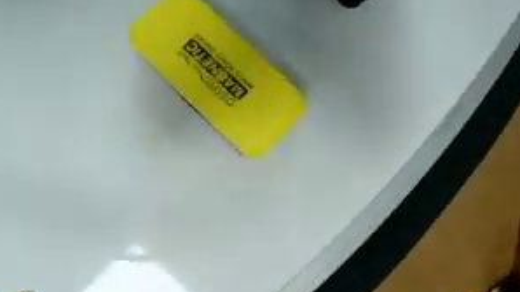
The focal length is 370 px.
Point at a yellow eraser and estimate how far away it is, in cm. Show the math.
Location: (189, 42)
Edge pixels: (152, 8), (284, 136)
Apparent size = √((284 - 152)² + (136 - 8)²) = 184 px
True size ≈ 11.1 cm
Distance from the camera = focal length · true size / apparent size = 370 · 11.1 / 184 = 22.3 cm
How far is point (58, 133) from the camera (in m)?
0.219
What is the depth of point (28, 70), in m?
0.217
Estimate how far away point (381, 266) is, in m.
0.247
